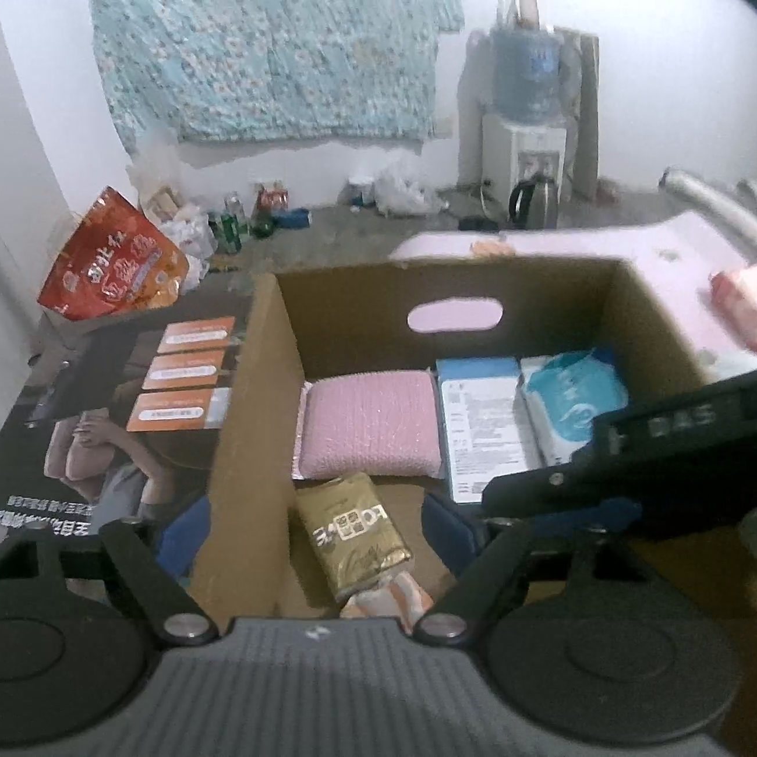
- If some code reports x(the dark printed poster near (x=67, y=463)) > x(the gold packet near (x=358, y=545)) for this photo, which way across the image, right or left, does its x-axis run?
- left
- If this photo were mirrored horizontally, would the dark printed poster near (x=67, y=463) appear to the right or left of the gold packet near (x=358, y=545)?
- right
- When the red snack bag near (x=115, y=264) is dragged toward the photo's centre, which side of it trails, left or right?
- left
